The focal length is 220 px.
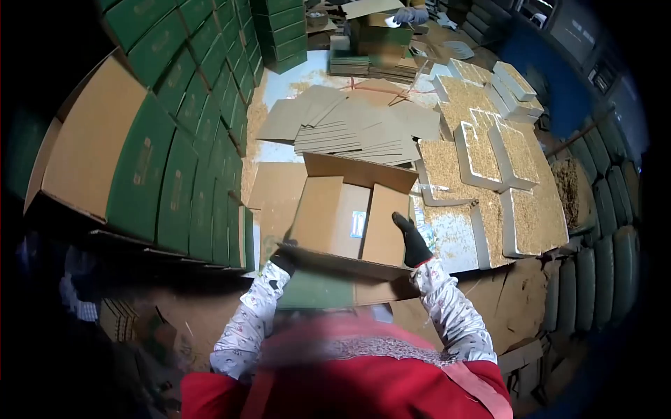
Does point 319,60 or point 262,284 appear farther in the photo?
point 319,60

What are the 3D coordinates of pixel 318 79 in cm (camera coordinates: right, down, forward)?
(-5.0, -61.9, 94.6)

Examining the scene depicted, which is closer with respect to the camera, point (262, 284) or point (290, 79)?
point (262, 284)

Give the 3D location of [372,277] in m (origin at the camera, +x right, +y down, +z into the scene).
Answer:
(0.104, 0.176, 0.484)

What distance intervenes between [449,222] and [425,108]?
529 millimetres

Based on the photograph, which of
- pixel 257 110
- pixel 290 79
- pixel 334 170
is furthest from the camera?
pixel 290 79

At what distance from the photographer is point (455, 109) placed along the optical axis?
796 mm

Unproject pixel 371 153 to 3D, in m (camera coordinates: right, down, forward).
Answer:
(0.146, -0.172, 0.714)

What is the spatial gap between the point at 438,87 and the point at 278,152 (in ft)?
2.970

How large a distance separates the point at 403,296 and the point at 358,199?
32.6 cm

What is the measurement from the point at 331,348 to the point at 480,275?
64.54 inches

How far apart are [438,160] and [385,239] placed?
439 mm

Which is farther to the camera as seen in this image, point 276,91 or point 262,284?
point 276,91

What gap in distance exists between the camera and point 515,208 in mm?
549

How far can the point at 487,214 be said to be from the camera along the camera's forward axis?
61.9 centimetres

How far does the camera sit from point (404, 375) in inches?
7.10

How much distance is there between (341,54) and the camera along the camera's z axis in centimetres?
84.8

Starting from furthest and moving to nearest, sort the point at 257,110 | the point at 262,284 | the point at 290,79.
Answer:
the point at 290,79 → the point at 257,110 → the point at 262,284

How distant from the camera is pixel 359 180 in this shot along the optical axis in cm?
47.7

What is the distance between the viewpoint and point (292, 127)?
784 mm

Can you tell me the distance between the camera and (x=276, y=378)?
17.4 cm

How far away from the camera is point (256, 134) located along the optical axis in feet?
2.636

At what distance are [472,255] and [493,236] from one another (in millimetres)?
108
